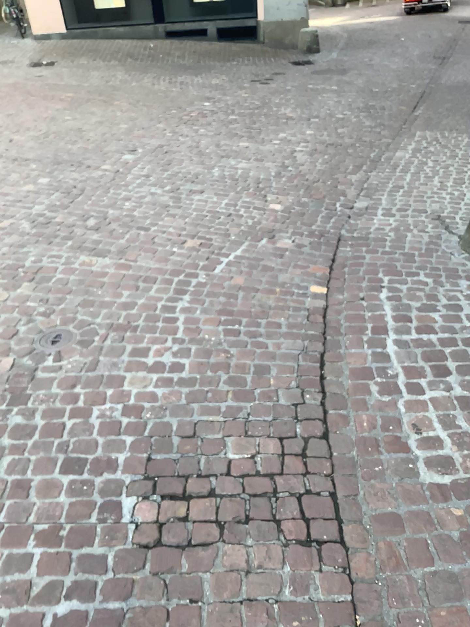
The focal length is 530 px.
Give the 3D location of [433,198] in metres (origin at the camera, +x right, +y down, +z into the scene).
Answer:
(1.59, -0.86, 4.21)

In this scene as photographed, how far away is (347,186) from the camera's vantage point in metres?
4.59

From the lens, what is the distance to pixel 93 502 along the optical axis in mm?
1780

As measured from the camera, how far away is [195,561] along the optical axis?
159 cm

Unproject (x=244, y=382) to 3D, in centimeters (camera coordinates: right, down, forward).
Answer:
(5, 33, 233)

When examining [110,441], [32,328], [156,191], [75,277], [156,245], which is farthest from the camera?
[156,191]

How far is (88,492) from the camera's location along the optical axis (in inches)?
71.5

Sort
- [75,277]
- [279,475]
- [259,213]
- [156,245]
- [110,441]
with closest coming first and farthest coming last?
[279,475] → [110,441] → [75,277] → [156,245] → [259,213]

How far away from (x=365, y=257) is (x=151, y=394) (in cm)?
179

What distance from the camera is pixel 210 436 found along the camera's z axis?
80.7 inches

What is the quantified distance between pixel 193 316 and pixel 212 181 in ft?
7.38

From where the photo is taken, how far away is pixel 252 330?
106 inches

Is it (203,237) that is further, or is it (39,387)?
(203,237)

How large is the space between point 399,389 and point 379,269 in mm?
1160

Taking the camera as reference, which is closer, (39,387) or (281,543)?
(281,543)

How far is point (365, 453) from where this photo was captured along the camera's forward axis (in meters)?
1.95

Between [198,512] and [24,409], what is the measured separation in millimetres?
911

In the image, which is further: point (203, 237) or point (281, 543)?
point (203, 237)

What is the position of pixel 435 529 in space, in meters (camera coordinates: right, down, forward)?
(0.63, 0.70, 1.65)

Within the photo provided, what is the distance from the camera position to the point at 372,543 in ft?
5.36

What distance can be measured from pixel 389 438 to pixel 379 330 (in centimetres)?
76

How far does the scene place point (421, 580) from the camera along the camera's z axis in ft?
4.99

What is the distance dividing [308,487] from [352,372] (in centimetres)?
70
